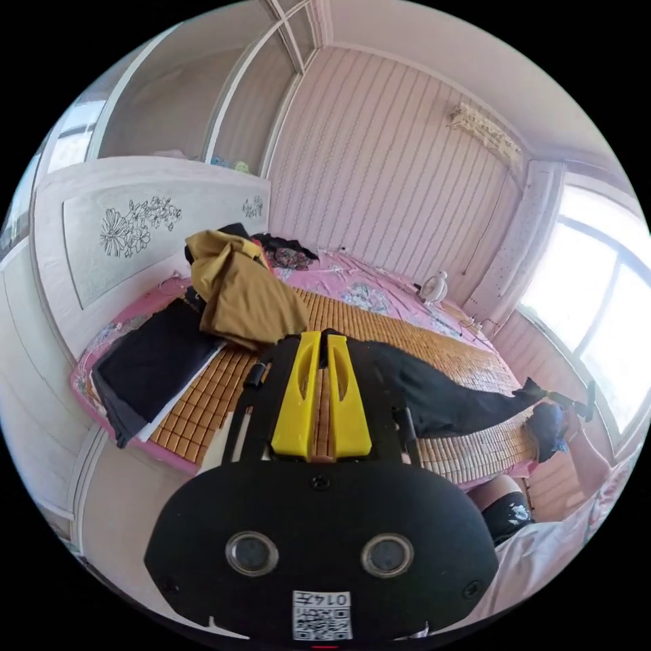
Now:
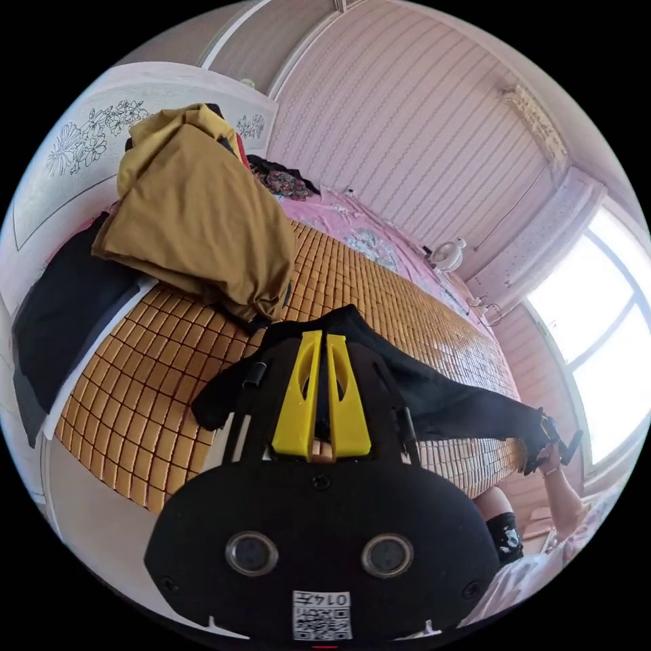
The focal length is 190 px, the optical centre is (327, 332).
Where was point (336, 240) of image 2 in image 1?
[335, 300]
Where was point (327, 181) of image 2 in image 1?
[322, 243]
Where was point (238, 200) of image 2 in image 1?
[273, 295]
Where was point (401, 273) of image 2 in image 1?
[392, 315]
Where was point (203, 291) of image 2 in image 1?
[259, 349]
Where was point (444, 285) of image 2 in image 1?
[435, 315]
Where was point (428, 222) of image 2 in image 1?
[416, 260]
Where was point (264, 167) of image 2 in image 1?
[271, 245]
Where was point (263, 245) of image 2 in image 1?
[290, 319]
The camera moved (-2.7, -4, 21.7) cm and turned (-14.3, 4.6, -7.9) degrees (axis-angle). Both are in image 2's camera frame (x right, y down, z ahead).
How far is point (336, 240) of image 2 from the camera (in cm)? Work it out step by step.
Same point in image 1: (335, 300)
Lens distortion: small
Corrected for the turn = (335, 300) rotated by (14.3, -4.6, 7.9) degrees = (328, 249)
Parallax in y = 249 - 240 = 9 px, too small to triangulate
Estimated depth ~ 68.6 cm
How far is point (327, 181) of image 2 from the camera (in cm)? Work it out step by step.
Same point in image 1: (322, 243)
Lens distortion: too large to triangulate
Estimated depth ~ 138.2 cm
